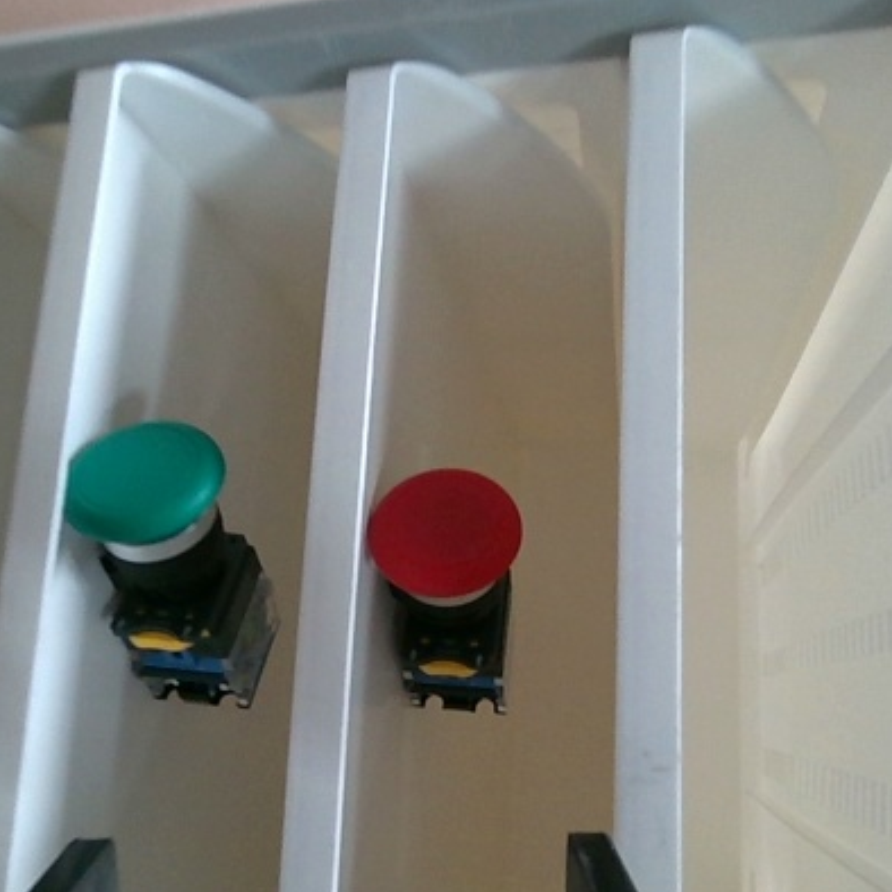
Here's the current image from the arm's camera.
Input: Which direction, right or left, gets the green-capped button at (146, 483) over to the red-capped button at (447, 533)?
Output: Right
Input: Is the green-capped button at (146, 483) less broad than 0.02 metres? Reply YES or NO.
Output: NO
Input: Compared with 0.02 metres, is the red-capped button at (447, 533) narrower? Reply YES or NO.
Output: NO
